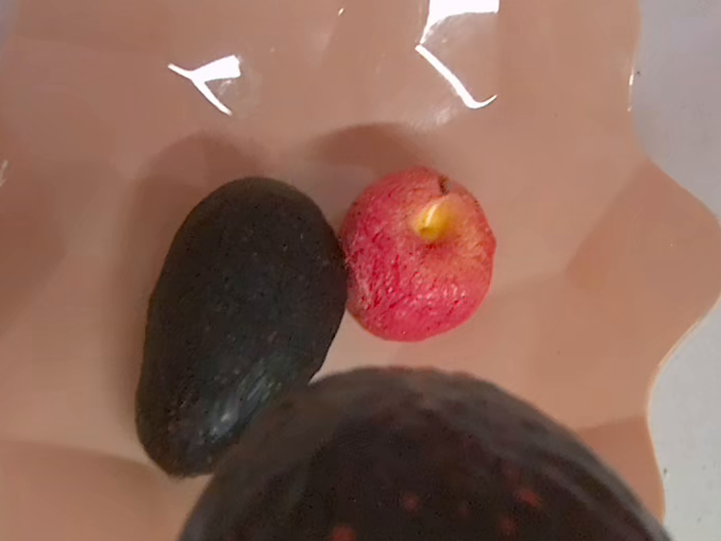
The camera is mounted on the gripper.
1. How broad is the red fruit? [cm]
5.3
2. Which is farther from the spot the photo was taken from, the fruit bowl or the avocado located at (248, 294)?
fruit bowl
